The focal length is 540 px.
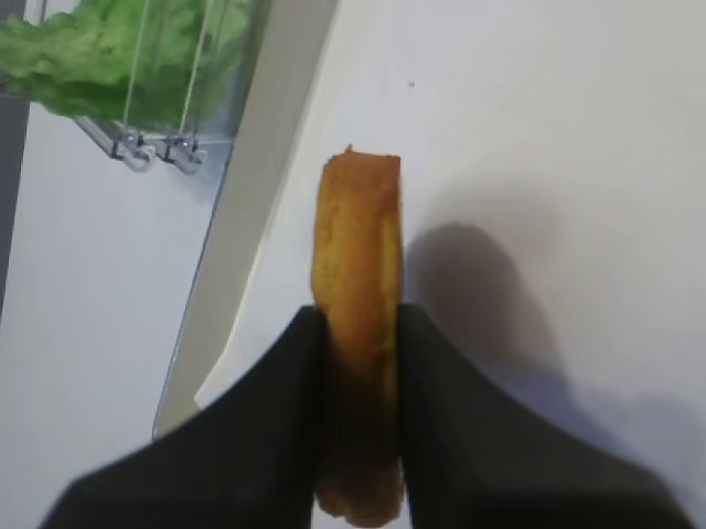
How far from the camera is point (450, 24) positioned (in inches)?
7.25

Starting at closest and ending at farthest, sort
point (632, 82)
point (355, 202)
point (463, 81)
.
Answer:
point (355, 202) → point (632, 82) → point (463, 81)

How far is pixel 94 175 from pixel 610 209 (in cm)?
35.2

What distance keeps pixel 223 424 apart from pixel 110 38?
228 millimetres

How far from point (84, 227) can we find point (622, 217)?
1.235 feet

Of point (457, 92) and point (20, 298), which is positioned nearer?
point (457, 92)

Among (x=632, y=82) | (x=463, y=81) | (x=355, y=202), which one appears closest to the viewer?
(x=355, y=202)

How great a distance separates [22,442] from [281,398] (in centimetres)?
58.8

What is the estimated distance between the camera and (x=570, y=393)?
162 mm

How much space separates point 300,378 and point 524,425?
3.4cm

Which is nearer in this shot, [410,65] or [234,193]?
[410,65]

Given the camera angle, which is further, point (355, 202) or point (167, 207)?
point (167, 207)

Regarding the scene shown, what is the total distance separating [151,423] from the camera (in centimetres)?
34.5

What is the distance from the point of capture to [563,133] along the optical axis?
6.29 inches

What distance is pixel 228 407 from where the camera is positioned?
77mm

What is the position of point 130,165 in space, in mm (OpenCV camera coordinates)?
(-91, -30, 220)

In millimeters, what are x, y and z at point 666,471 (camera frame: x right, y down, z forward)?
(84, 62, 146)

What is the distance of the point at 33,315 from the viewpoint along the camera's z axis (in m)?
0.492

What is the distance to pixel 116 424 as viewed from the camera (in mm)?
383

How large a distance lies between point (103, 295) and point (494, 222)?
31.5cm

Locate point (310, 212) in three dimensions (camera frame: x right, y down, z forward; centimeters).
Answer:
(-1.9, -1.2, 23.5)

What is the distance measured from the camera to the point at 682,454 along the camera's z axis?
0.143 m

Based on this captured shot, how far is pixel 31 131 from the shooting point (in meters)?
0.468
